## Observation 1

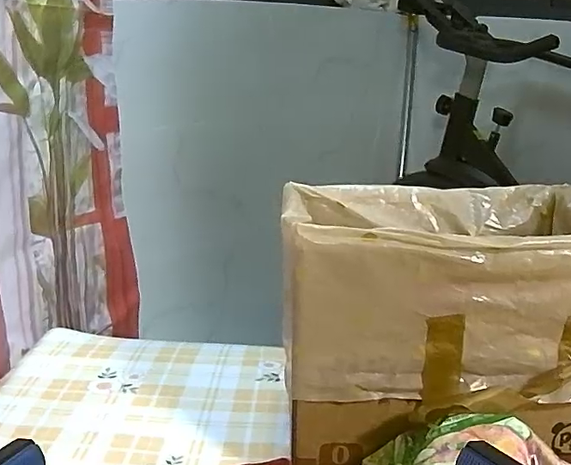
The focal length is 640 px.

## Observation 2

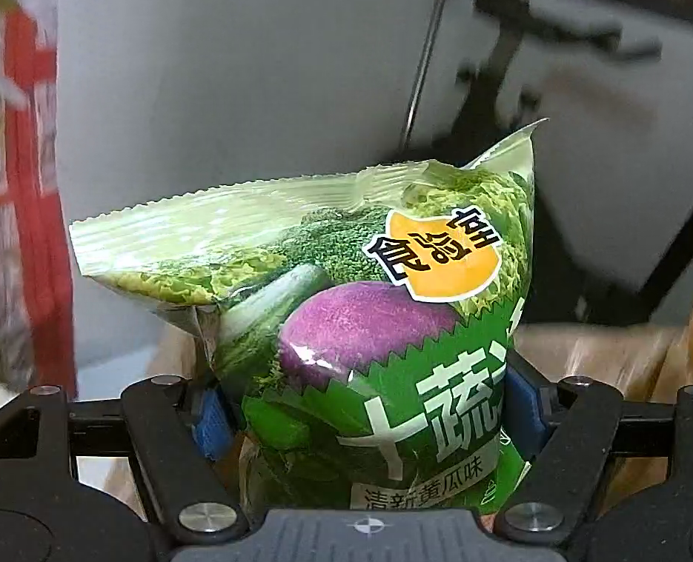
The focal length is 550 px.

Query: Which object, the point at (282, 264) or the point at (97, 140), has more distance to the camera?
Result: The point at (97, 140) is the farther one.
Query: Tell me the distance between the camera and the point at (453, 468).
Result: I'd estimate 4.4 inches.
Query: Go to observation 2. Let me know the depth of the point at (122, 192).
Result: That's 41.7 inches.
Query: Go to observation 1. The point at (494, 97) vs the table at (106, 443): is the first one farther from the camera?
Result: Yes
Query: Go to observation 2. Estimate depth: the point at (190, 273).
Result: The camera is 4.1 inches from the point at (190, 273).
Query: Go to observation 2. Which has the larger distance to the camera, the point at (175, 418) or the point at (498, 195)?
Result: My answer is the point at (498, 195).
